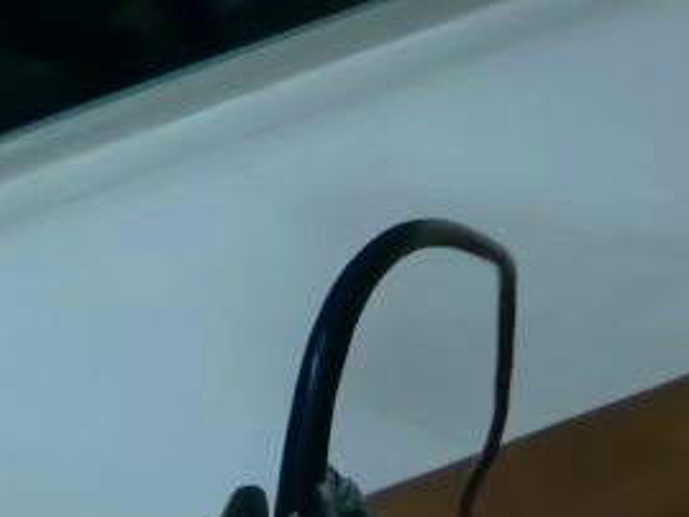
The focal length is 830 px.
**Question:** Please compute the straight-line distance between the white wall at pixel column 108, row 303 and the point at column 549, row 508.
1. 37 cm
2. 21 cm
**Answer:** 1

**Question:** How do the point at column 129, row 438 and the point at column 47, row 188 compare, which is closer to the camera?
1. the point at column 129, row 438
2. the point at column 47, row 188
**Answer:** 2

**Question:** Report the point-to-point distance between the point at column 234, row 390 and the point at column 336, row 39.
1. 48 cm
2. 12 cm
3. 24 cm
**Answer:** 3

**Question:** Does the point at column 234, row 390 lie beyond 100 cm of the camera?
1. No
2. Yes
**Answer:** 1

